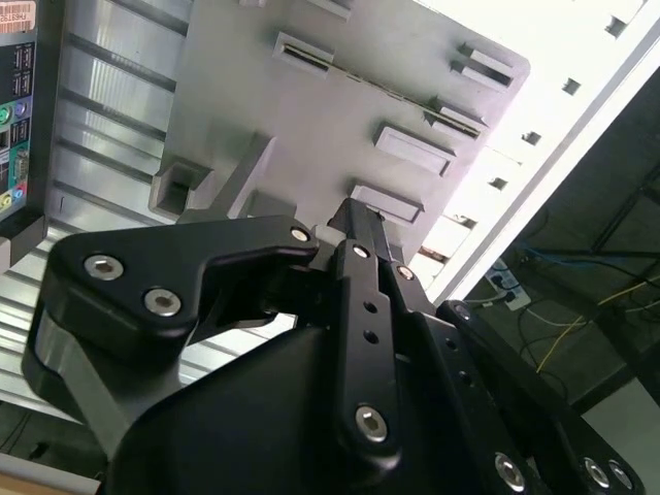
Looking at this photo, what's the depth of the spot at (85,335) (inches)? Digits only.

2.8

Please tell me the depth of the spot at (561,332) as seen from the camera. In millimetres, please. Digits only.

1463

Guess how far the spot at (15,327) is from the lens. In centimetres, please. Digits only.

42.5

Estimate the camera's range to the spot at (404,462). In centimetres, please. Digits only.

6.8

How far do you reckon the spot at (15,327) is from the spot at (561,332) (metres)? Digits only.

1.581

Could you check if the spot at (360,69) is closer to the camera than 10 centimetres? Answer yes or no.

No

